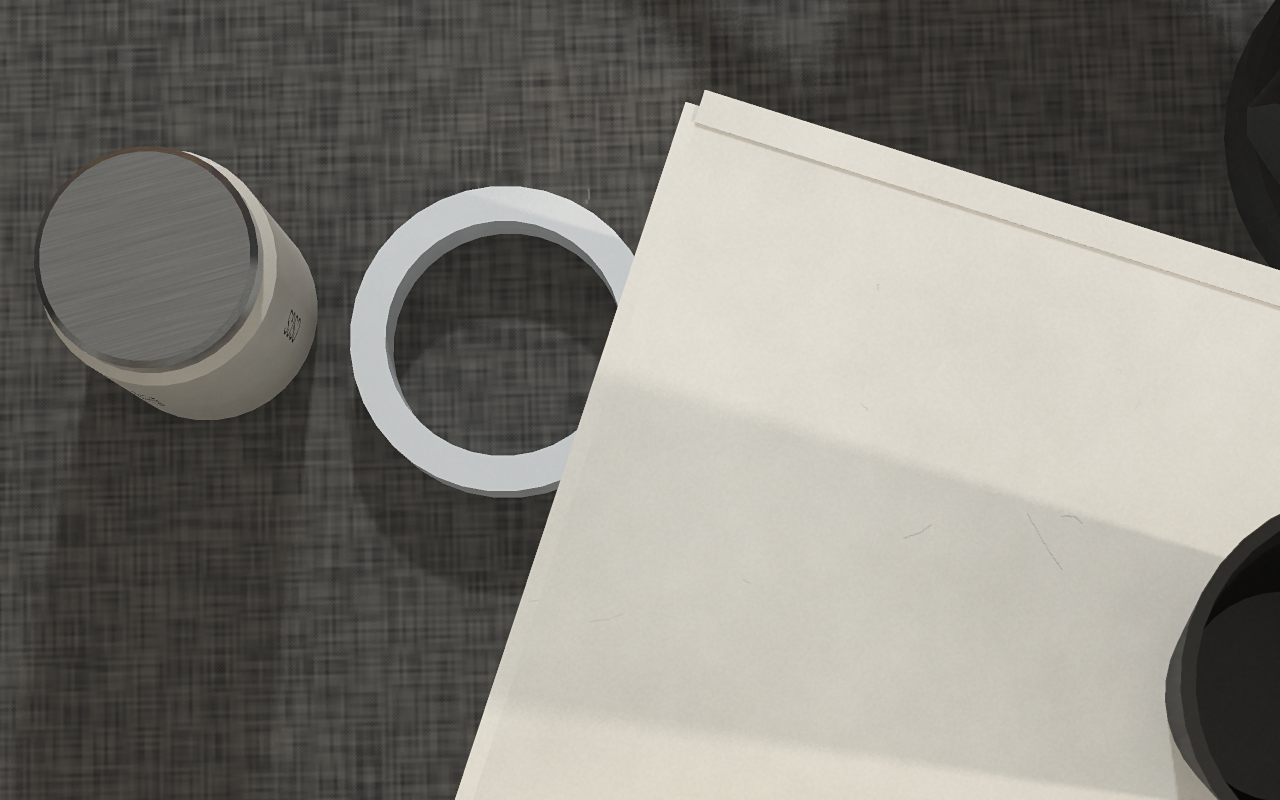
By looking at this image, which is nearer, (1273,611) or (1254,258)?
(1273,611)

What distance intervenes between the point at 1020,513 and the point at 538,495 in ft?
1.017

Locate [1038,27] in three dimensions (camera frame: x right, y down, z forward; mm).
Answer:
(132, -123, 1012)

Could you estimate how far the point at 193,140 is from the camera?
1.015 meters

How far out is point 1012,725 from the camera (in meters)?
0.708

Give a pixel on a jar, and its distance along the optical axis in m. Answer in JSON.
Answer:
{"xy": [175, 283], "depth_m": 0.891}

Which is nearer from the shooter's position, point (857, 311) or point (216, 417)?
point (857, 311)

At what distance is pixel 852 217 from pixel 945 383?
4.5cm

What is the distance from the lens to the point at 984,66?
1011 millimetres

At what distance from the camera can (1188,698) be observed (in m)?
0.604

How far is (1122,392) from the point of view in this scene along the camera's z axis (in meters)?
0.716

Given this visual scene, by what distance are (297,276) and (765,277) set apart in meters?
0.272

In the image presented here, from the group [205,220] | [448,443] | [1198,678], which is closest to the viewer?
[1198,678]

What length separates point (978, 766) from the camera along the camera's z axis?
707mm

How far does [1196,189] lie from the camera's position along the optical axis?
1.004 metres

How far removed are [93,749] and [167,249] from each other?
19.1cm

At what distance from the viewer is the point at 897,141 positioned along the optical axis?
100.9 cm

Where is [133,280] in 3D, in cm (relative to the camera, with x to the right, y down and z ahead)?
(-14.7, -3.5, 89.1)
